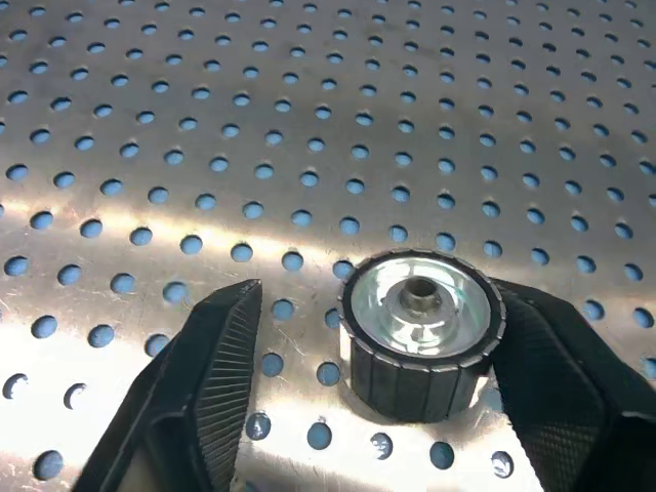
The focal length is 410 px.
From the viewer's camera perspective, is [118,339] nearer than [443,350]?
No

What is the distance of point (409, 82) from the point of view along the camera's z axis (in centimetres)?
17.3

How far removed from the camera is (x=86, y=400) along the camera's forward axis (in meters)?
0.10

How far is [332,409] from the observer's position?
10.7cm

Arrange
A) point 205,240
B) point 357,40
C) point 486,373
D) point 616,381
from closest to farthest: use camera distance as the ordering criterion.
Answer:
1. point 616,381
2. point 486,373
3. point 205,240
4. point 357,40

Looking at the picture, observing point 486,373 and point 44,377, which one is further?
point 44,377

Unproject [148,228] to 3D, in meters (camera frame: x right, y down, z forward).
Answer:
(-0.056, -0.006, 0.131)

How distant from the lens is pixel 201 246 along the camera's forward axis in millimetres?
130

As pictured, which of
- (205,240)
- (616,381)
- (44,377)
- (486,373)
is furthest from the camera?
(205,240)

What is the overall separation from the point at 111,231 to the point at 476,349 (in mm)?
113

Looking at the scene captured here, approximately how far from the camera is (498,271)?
13.2 cm

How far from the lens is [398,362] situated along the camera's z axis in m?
0.09

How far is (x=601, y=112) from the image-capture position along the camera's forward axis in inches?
6.86

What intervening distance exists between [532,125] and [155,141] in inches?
5.88

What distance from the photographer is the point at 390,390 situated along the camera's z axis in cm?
9.1

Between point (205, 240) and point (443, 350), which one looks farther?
point (205, 240)

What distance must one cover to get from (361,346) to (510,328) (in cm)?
3.2

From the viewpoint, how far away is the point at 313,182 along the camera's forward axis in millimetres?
145

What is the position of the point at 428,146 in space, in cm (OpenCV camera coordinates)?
(4.1, -3.9, 15.6)

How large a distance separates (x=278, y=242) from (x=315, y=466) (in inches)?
2.57

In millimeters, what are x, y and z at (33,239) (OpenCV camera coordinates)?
(-90, -3, 126)

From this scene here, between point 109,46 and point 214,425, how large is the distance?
17.2 cm

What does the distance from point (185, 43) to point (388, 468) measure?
0.588ft
